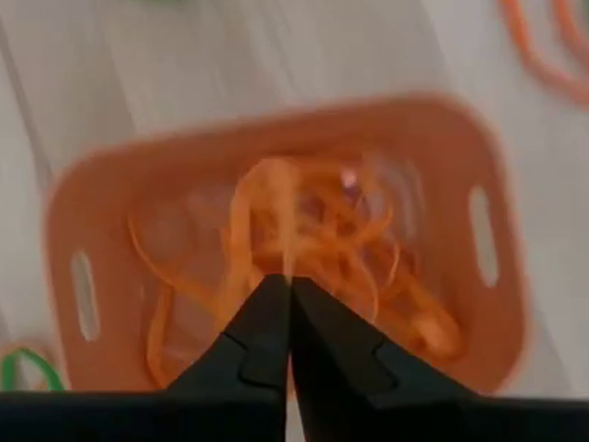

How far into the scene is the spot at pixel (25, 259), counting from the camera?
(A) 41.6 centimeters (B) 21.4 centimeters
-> (B) 21.4 centimeters
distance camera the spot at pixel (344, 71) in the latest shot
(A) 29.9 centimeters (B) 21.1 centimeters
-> (B) 21.1 centimeters
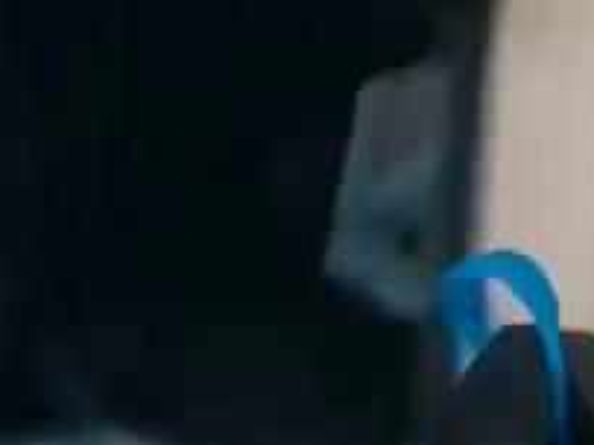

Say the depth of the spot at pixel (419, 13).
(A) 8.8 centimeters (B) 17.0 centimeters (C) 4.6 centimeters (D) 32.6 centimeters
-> (D) 32.6 centimeters
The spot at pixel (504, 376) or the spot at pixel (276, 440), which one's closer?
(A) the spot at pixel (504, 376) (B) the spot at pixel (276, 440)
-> (A) the spot at pixel (504, 376)
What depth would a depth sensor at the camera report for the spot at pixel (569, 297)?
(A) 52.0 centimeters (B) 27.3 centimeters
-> (B) 27.3 centimeters
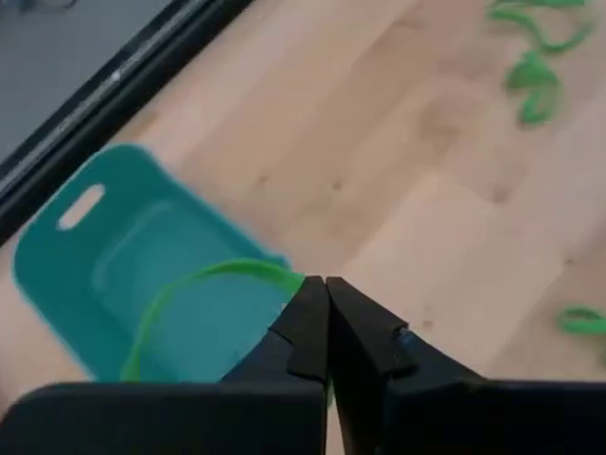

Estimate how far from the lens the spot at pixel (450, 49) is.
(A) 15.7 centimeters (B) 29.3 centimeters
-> (B) 29.3 centimeters
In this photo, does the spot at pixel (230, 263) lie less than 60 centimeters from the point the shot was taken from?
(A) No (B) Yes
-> (B) Yes
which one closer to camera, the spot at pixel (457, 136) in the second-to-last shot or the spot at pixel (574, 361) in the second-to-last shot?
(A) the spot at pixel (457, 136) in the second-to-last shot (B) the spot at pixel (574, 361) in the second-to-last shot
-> (B) the spot at pixel (574, 361) in the second-to-last shot
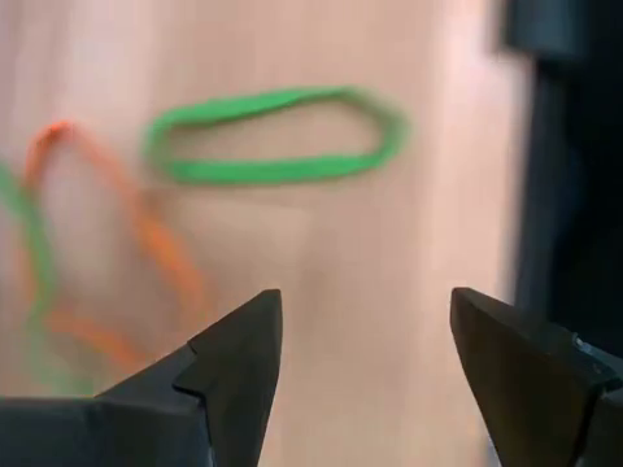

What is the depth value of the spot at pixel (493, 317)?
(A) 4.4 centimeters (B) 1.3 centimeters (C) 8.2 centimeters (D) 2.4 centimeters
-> (C) 8.2 centimeters
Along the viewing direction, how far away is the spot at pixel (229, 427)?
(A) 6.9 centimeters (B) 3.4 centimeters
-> (A) 6.9 centimeters
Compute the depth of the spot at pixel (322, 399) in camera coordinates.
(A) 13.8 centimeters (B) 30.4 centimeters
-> (A) 13.8 centimeters
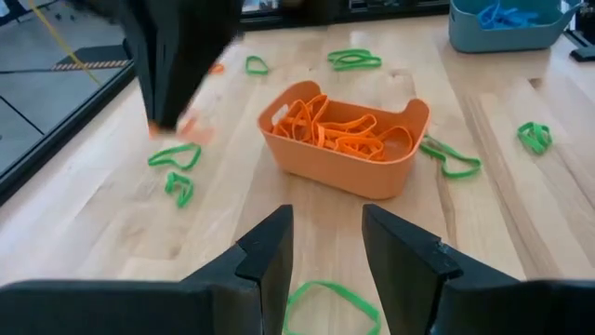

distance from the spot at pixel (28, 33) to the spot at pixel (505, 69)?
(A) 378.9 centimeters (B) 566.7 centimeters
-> (B) 566.7 centimeters
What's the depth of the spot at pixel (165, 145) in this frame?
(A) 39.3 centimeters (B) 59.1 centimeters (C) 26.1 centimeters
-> (A) 39.3 centimeters
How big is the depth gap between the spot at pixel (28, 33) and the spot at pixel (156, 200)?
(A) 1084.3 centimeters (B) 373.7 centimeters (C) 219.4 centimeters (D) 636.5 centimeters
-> (B) 373.7 centimeters
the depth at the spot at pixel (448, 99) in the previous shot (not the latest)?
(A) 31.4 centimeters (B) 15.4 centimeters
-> (B) 15.4 centimeters
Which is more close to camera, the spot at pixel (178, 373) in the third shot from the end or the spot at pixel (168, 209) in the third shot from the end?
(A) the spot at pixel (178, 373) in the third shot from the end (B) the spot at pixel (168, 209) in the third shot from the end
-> (A) the spot at pixel (178, 373) in the third shot from the end
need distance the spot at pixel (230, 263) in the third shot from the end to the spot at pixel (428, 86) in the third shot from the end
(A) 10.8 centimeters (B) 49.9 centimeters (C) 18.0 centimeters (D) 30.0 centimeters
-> (C) 18.0 centimeters
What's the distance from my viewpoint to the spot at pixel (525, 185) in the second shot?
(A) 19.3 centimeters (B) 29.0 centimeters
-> (B) 29.0 centimeters
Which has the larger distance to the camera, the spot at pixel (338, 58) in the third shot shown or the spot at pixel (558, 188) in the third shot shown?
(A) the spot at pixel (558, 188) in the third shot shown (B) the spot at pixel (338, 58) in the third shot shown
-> (B) the spot at pixel (338, 58) in the third shot shown
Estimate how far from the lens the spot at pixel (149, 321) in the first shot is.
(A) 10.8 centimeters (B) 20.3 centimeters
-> (B) 20.3 centimeters
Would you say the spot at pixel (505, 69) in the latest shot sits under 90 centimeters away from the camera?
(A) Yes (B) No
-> (A) Yes
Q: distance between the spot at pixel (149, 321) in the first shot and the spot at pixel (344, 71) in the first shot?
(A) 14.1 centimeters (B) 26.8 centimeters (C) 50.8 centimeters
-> (A) 14.1 centimeters
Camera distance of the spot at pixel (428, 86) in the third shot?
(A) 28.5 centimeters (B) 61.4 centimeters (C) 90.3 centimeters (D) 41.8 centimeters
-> (A) 28.5 centimeters
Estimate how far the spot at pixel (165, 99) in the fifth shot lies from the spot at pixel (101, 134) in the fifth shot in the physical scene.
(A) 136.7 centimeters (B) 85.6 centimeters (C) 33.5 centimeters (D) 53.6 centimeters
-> (C) 33.5 centimeters
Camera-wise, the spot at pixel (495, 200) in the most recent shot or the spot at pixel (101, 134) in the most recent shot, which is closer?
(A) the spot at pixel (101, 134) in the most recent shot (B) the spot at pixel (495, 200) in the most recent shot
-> (B) the spot at pixel (495, 200) in the most recent shot
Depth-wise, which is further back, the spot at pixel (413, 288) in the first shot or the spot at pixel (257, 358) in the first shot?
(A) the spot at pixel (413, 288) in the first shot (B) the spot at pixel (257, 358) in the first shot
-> (A) the spot at pixel (413, 288) in the first shot
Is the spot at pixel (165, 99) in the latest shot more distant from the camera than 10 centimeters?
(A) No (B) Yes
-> (B) Yes
